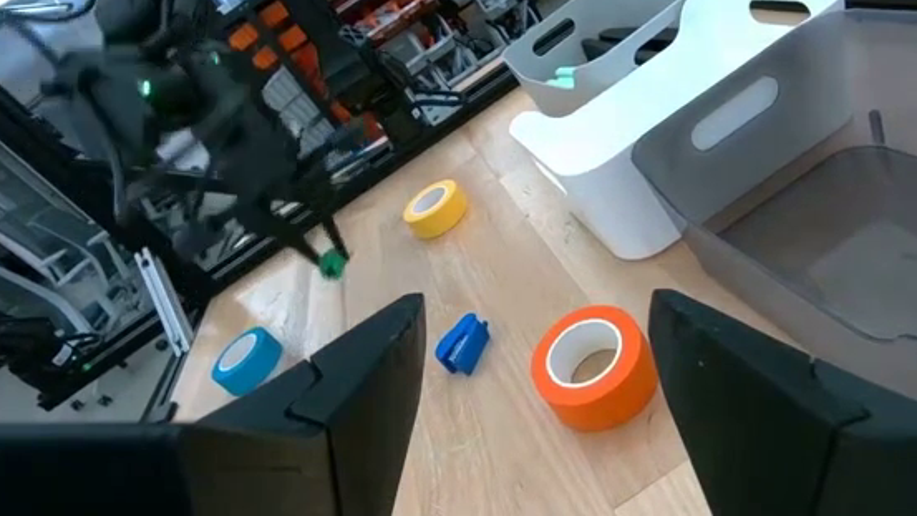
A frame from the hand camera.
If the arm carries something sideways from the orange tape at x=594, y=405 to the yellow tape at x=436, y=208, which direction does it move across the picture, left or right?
left
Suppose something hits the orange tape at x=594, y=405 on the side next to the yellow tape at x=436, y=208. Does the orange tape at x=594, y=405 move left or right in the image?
right
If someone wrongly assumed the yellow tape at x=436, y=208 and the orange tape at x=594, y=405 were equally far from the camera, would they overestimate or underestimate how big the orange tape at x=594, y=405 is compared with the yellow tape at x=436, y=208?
overestimate
